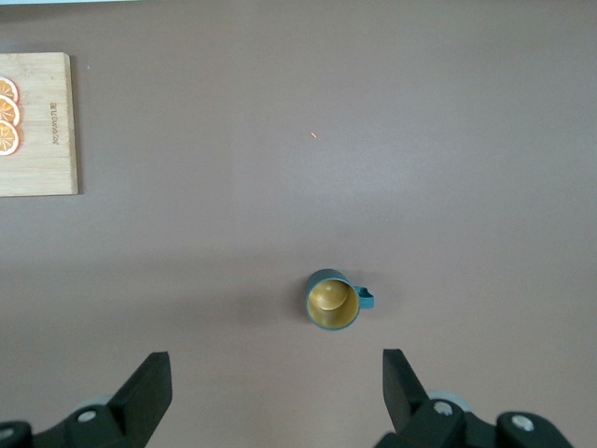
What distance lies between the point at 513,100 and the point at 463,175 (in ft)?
0.503

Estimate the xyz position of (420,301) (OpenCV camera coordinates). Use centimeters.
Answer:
(21.0, 13.3, 63.5)

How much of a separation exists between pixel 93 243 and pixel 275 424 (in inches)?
18.09

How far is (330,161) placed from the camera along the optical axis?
24.46 inches

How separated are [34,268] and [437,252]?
712mm

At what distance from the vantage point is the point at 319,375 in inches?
25.39

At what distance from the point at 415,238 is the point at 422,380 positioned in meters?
0.256

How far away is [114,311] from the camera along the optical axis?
64.0 centimetres

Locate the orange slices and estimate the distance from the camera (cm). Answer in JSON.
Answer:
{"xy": [8, 117], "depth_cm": 60.0}

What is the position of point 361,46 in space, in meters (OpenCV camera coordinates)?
(0.103, -0.304, 0.609)

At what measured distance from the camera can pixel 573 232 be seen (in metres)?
0.624

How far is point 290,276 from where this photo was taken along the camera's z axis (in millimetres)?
635

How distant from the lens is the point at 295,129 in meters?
0.618

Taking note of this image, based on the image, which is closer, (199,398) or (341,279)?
(341,279)

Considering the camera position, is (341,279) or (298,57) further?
(298,57)

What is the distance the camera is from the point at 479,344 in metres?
0.638

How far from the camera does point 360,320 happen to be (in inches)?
25.12
